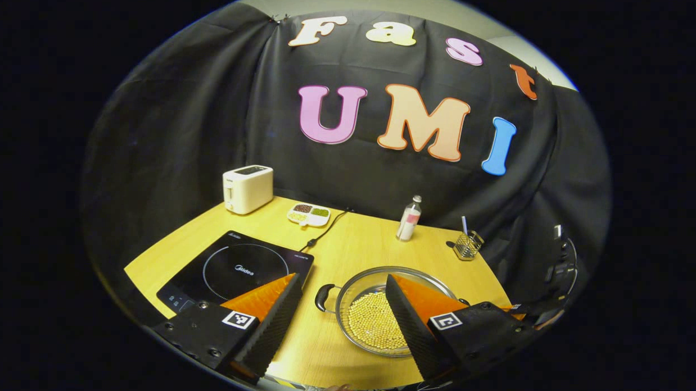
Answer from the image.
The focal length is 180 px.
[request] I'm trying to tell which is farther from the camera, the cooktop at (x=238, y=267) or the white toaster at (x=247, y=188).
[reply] white toaster
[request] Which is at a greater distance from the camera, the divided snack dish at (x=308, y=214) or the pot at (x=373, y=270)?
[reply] divided snack dish
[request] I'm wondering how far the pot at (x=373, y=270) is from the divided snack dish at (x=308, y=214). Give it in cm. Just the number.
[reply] 38.8
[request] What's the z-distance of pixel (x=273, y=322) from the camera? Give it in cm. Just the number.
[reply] 7.4
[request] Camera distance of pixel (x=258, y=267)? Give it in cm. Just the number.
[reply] 32.5
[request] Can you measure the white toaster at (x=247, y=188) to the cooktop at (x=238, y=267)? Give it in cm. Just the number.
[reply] 36.9
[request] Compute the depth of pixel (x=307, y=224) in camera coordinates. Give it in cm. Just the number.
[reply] 62.4
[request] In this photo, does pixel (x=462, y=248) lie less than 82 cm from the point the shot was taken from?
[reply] yes
